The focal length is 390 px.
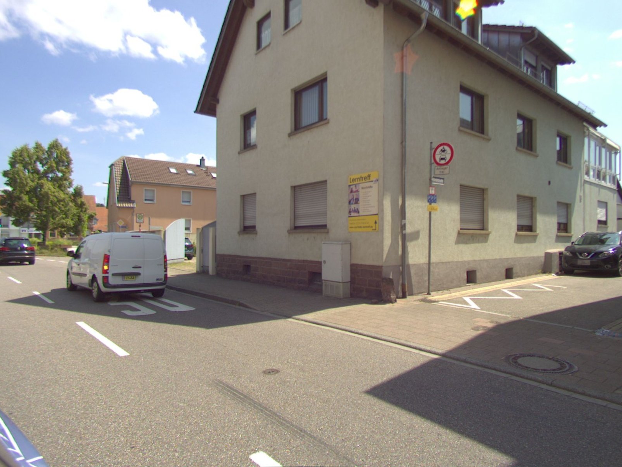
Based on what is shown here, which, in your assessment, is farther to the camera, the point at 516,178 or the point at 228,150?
the point at 228,150

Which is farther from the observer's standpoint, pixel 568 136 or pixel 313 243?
pixel 568 136

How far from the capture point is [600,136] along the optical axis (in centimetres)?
1984

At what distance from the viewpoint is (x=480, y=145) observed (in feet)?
38.6

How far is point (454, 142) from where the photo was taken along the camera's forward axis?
369 inches

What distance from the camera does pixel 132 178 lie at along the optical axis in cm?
3711

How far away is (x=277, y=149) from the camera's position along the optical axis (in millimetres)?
12413

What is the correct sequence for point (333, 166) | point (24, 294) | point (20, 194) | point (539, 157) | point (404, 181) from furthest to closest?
point (20, 194)
point (539, 157)
point (24, 294)
point (333, 166)
point (404, 181)

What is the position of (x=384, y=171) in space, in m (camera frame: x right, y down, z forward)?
(1.70, -1.40, 8.97)

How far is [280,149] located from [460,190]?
557 cm

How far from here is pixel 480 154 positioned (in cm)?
1177

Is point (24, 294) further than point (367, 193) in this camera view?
Yes

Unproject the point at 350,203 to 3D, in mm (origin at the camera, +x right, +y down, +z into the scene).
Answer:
(1000, -728, 9813)

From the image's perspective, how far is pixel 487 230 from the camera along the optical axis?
11.9 metres

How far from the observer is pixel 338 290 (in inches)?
383

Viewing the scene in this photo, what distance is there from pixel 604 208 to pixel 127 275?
22.4m

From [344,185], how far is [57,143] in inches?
1587

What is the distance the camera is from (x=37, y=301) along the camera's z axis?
32.2 ft

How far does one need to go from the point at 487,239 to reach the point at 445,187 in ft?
9.99

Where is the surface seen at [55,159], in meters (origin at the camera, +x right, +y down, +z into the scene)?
(-26.56, -7.50, 40.32)

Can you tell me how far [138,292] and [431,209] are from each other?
7383 millimetres

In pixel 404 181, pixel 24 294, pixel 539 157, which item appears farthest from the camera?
pixel 539 157

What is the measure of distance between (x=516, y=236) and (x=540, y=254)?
6.81 ft
